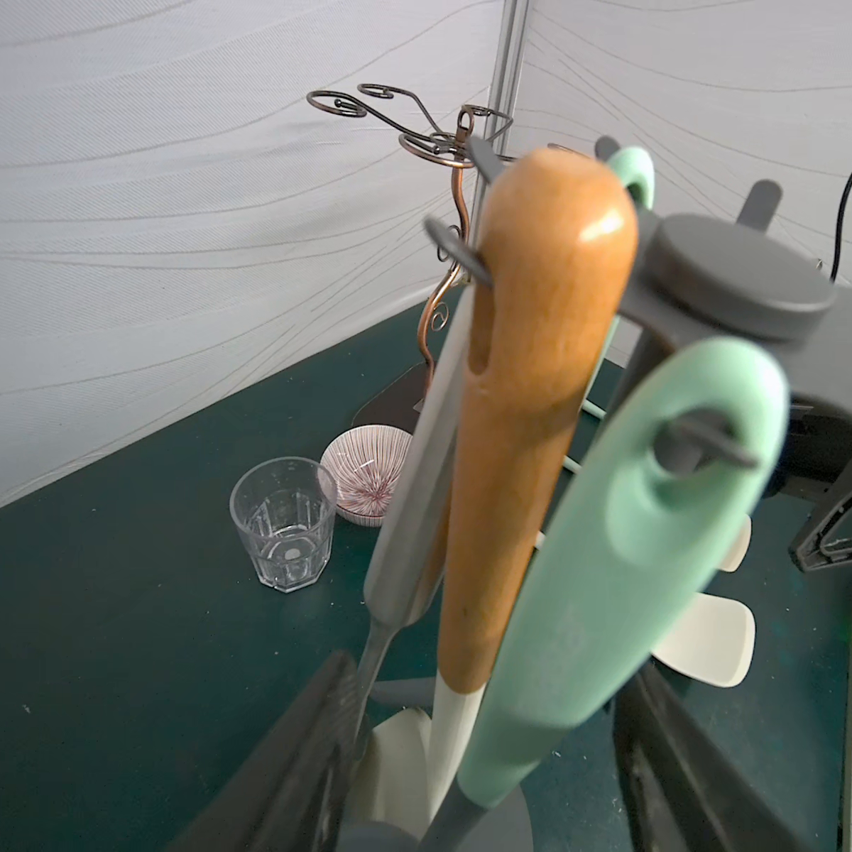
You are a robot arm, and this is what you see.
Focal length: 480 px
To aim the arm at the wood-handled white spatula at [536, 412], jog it 0.3 in right and 2.3 in up.
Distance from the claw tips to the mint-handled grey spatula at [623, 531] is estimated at 2.3 in.
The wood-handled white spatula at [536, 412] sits 2.6 in from the camera.
